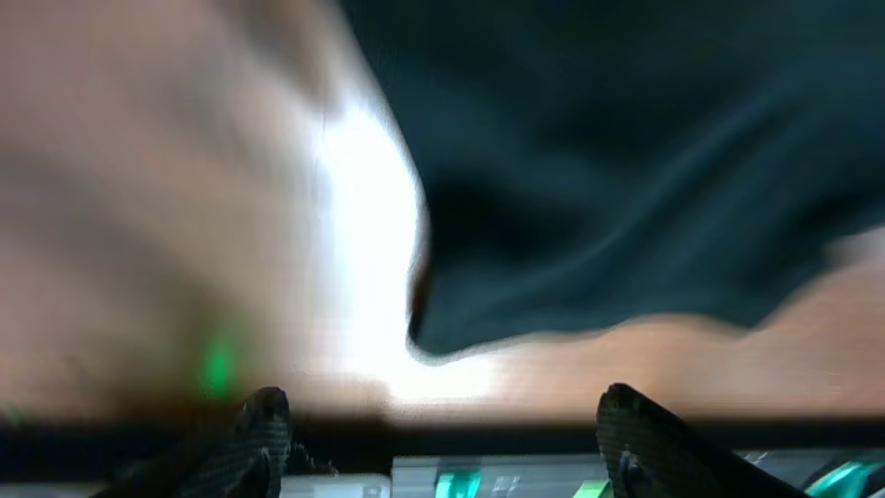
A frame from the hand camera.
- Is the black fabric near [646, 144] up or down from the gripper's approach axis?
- Shift up.
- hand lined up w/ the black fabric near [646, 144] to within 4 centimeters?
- No
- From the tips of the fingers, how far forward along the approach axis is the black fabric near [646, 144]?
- I'd say 2.9 inches.
